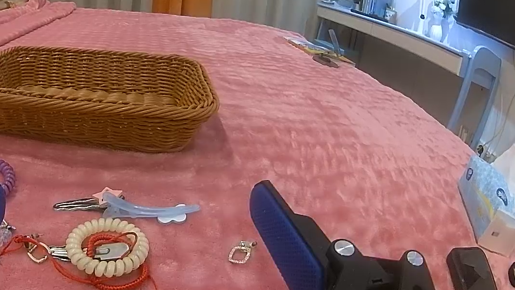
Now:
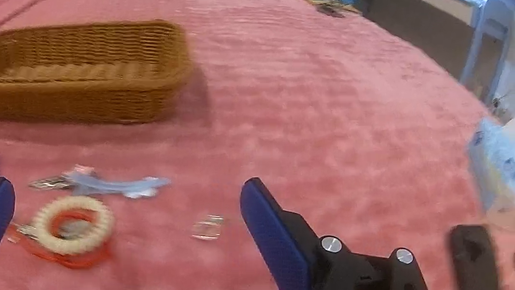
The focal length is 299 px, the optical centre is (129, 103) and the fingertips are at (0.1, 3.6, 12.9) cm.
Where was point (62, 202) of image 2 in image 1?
[94, 224]
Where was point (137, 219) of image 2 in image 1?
[170, 243]
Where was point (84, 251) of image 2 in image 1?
[122, 274]
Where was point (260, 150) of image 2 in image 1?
[277, 182]
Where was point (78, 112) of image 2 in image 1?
[98, 136]
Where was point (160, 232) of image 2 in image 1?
[193, 256]
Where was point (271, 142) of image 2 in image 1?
[286, 176]
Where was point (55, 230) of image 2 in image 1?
[89, 252]
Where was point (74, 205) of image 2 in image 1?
[107, 227]
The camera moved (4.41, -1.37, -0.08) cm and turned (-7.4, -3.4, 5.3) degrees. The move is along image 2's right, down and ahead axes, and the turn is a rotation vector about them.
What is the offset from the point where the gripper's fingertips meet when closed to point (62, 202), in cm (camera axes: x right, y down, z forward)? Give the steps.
In image 1: (94, 224)
Lens distortion: small
Without the rotation = (94, 224) rotated by (7.4, 3.4, -5.3) degrees = (122, 182)
Parallax in x = 122 − 62 = 60 px
Pixels from centre = 122 − 129 = -7 px
Depth = (focal length × move right − pixels from centre × move ahead) ÷ parallax = (299 × 4.41 − (-7) × (-0.08)) ÷ 60 = (1318.59 − 0.56) ÷ 60 = 1318.03 ÷ 60 = 22.0 cm
Right of the camera ≈ -5.2 cm
Down from the camera ≈ 7.8 cm
Offset = (right, down, depth) − fingertips = (-5.2, 7.8, 22.0) − (0.1, 3.6, 12.9) = (-5.3, 4.2, 9.1) cm
Would the fingertips close on that exact spot? no
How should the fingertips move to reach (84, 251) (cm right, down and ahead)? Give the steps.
In image 1: (122, 274)
Lens distortion: too large to triangulate
Estimated depth ≈ 17.8 cm
Right of the camera ≈ -3.0 cm
Down from the camera ≈ 9.8 cm
Offset = (right, down, depth) − fingertips = (-3.0, 9.8, 17.8) − (0.1, 3.6, 12.9) = (-3.1, 6.2, 4.9) cm
Would the fingertips close on that exact spot? no
